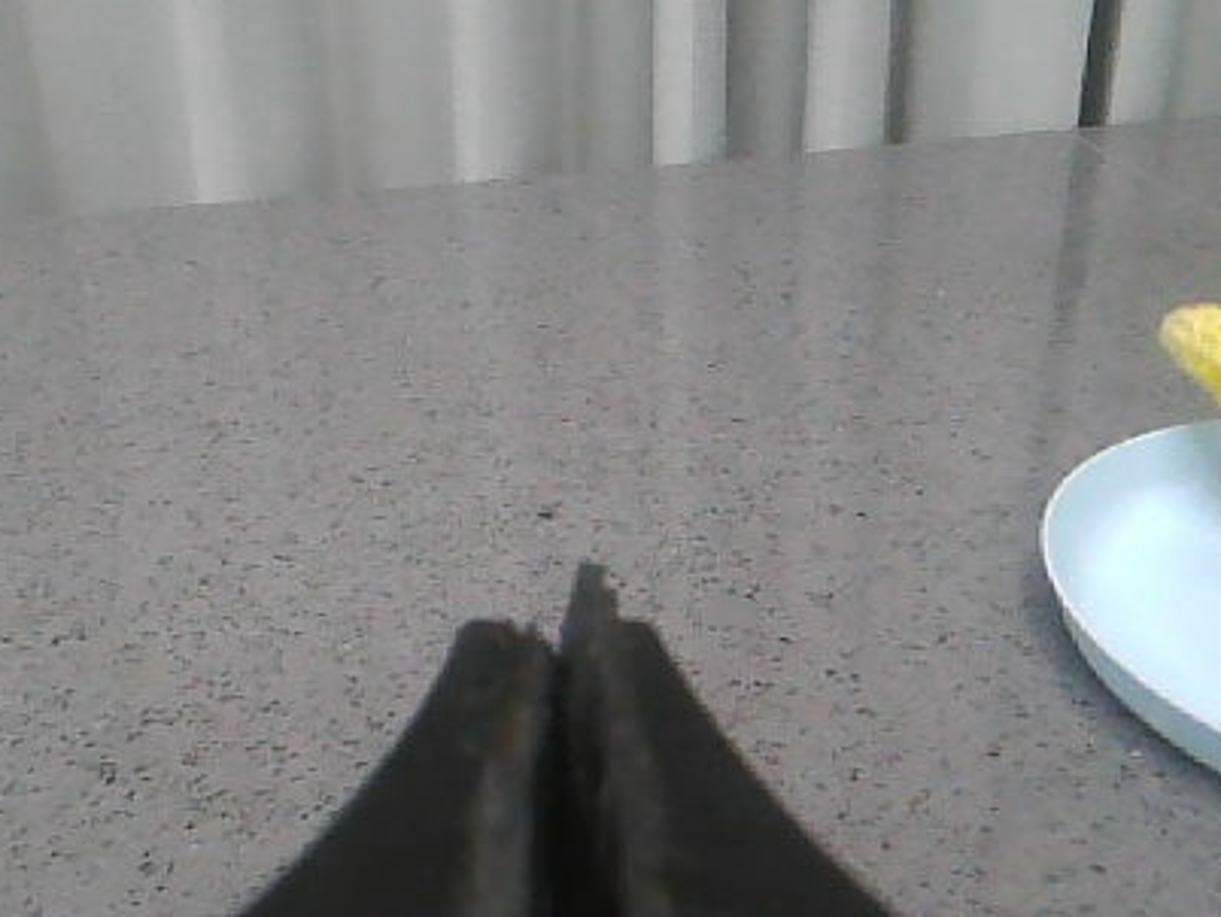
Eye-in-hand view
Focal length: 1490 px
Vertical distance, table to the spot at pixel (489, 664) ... 0.173 m.
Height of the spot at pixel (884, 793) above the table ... 0.000 m.
